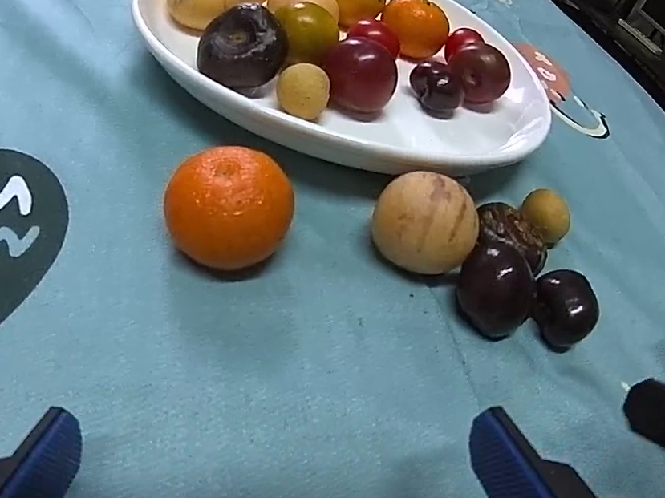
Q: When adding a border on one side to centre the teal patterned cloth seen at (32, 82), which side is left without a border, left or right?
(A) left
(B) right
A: (B)
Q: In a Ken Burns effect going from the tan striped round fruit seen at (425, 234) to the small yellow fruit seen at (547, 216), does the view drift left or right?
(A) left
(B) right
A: (B)
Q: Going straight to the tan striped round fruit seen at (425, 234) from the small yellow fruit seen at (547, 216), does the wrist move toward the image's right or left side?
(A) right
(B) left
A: (B)
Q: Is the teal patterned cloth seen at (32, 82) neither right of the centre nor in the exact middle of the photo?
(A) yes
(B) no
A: (A)
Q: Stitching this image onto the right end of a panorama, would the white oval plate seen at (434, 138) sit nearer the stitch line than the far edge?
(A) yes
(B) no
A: (B)
